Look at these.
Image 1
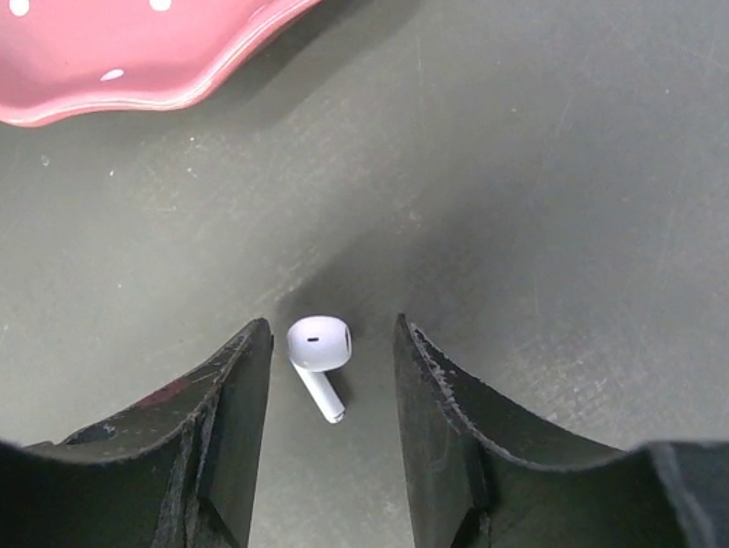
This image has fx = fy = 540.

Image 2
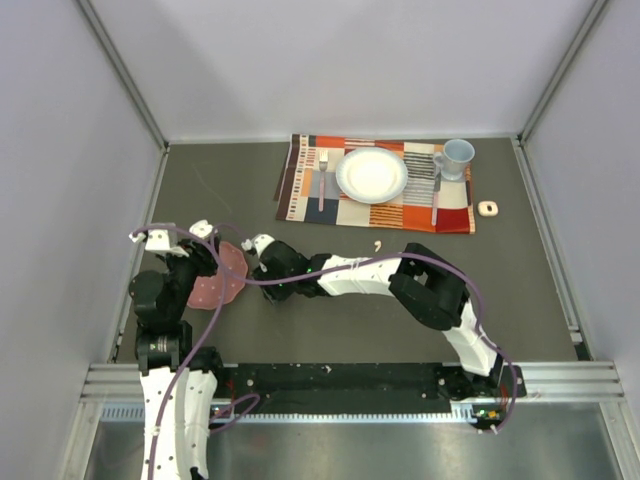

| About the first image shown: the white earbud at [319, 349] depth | 15 cm |
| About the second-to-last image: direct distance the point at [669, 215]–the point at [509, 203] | 4 cm |
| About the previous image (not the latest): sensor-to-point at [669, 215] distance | 14 cm |
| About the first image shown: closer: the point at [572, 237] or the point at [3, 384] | the point at [572, 237] |
